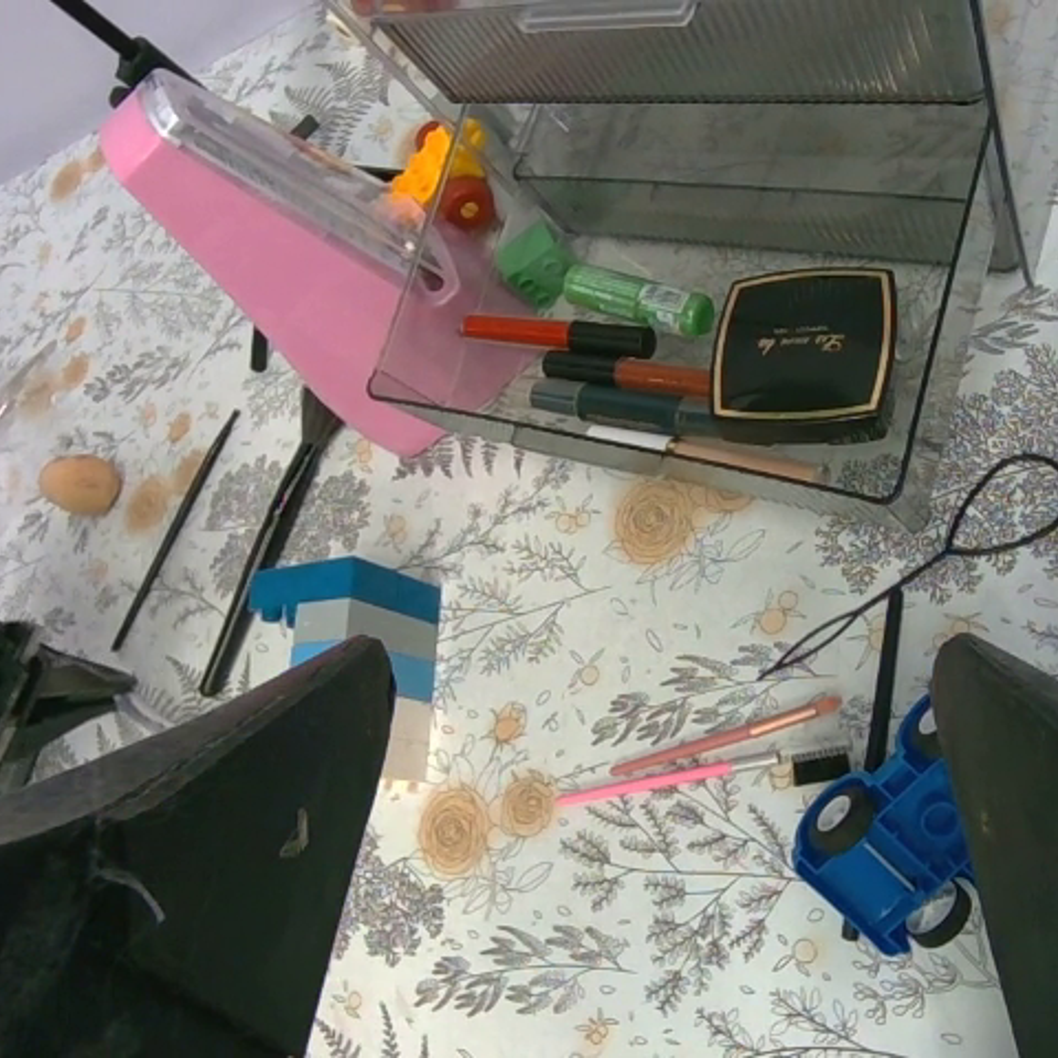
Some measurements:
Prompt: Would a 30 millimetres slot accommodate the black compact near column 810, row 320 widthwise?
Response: No.

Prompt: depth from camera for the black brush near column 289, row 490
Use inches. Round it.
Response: Approximately 21 inches.

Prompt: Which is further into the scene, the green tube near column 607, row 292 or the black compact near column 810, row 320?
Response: The green tube.

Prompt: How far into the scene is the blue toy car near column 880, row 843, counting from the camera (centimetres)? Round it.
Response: Approximately 32 centimetres.

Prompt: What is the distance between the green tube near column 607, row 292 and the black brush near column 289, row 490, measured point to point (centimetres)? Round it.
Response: Approximately 25 centimetres.

